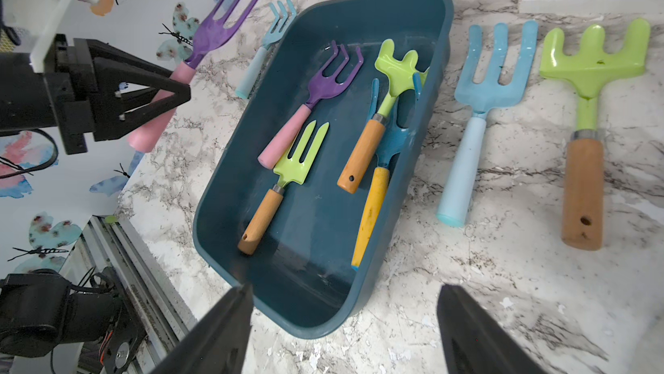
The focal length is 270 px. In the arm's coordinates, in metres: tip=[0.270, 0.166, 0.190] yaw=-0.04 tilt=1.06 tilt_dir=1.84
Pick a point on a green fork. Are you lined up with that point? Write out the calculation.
Green fork: pixel (291, 170)
Where the gripper would land if it went straight down: (437, 312)
Error right in the picture ≈ -0.163 m
Error up in the picture ≈ 0.155 m
Picture right, in the arm's axes = (cos(yaw), sin(yaw)) = (cos(-0.04), sin(-0.04)) = (0.999, -0.040)
Picture up, in the arm's axes = (-sin(yaw), cos(yaw)) = (0.040, 0.999)
Move = error right * picture right + error up * picture up = -0.163 * (0.999, -0.040) + 0.155 * (0.040, 0.999) = (-0.157, 0.161) m
Target = tip + move = (0.270, 0.166) + (-0.157, 0.161) = (0.113, 0.327) m
Length of the move = sqrt((-0.157)^2 + 0.161^2) = 0.225 m
Lined up (within 0.02 m)? 0.225 >= 0.02, so no
